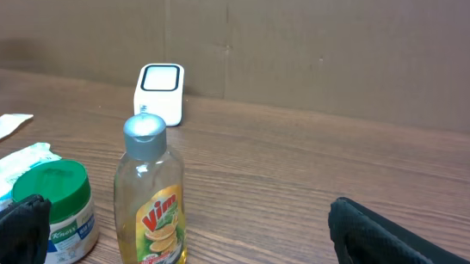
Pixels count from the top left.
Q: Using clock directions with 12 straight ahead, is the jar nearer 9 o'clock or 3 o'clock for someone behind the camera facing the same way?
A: 9 o'clock.
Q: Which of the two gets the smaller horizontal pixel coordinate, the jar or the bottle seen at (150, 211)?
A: The jar.
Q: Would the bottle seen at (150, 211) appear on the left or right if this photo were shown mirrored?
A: Right.
